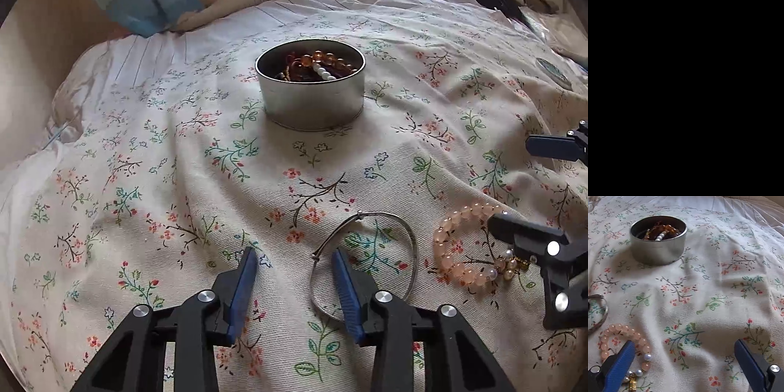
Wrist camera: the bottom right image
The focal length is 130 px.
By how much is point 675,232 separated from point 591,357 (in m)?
0.223

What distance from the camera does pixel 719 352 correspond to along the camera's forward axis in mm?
121

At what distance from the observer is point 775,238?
0.324m

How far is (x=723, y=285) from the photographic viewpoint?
0.181 m

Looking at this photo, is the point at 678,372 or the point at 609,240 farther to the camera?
the point at 609,240

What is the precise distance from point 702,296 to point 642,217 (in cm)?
32.9

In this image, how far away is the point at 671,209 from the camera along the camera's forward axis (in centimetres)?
40.3

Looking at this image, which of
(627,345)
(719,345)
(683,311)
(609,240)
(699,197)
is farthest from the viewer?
(699,197)

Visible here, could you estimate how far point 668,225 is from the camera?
216mm

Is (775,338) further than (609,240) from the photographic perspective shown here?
No

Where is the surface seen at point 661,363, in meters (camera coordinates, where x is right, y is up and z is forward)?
(-0.023, -0.064, 0.112)

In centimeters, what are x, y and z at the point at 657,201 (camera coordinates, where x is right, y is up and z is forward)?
(-12.6, 43.2, 49.9)

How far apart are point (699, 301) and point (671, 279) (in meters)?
0.055

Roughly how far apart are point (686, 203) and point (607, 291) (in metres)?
0.522

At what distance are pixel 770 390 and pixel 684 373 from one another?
8.4 centimetres

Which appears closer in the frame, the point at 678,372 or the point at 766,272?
the point at 678,372

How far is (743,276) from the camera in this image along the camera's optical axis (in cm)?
17.4

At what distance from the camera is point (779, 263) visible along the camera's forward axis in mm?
197

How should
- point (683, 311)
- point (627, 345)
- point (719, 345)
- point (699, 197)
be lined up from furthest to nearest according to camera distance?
point (699, 197) → point (683, 311) → point (719, 345) → point (627, 345)

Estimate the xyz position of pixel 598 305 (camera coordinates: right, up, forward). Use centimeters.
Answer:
(-11.3, -1.2, 14.7)

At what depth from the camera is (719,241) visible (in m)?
0.232

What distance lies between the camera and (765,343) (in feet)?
0.351

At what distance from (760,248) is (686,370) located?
233 millimetres
